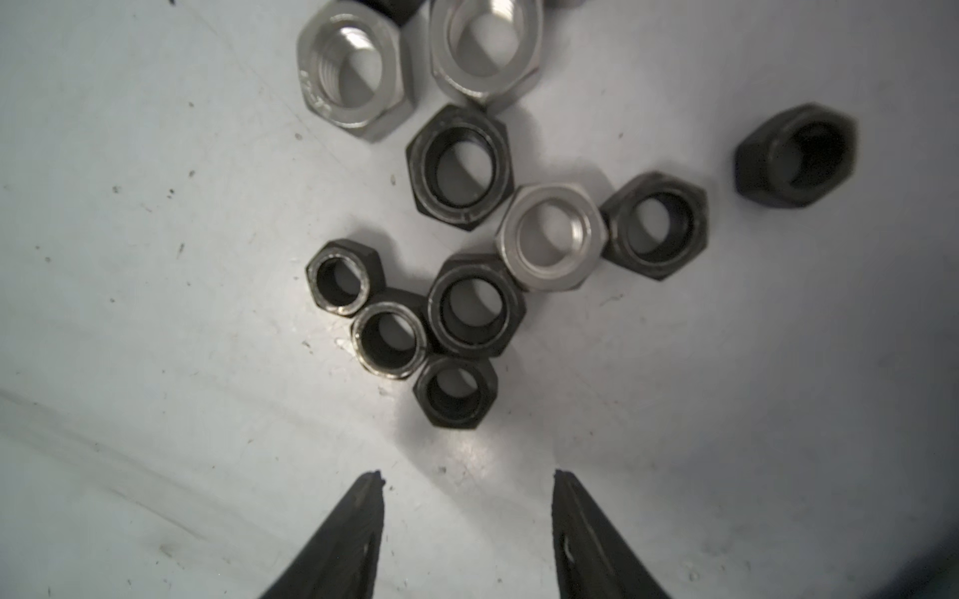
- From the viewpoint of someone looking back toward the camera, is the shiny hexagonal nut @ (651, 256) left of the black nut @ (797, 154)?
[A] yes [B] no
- B
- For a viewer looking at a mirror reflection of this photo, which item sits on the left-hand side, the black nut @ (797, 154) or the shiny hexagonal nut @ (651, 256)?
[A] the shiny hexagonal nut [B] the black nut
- B
